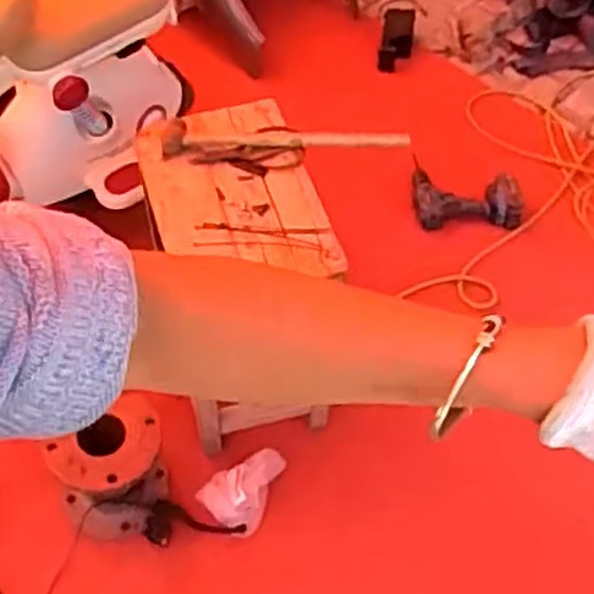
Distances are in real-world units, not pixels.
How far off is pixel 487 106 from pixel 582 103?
235 millimetres

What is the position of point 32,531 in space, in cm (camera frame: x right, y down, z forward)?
(-44.8, 39.7, 139.0)

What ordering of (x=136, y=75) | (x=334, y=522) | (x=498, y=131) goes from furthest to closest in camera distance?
(x=498, y=131)
(x=136, y=75)
(x=334, y=522)

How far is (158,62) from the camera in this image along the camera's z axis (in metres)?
1.74

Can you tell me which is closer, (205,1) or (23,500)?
(23,500)

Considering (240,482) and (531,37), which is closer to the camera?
(240,482)

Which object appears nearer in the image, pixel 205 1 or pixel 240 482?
pixel 240 482

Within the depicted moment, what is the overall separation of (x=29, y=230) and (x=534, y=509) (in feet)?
4.07

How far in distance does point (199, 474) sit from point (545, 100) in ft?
4.51

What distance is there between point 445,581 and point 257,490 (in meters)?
0.34

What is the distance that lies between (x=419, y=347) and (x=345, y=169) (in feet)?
5.83

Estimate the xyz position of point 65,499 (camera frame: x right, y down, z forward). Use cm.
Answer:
(-40.4, 35.3, 143.7)

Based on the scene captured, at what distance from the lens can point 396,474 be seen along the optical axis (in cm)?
147.6

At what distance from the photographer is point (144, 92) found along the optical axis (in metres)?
1.74

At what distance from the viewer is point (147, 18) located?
1.56 metres

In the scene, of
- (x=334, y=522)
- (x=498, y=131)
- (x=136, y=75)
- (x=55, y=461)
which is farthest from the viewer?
(x=498, y=131)

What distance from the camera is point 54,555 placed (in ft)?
4.54

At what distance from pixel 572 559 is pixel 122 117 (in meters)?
1.18

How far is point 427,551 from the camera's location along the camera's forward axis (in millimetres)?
1408

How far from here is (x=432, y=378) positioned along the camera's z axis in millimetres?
336

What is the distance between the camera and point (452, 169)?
2146 mm

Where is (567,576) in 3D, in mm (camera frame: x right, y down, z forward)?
(417, 433, 1336)

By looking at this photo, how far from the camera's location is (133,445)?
4.395 feet
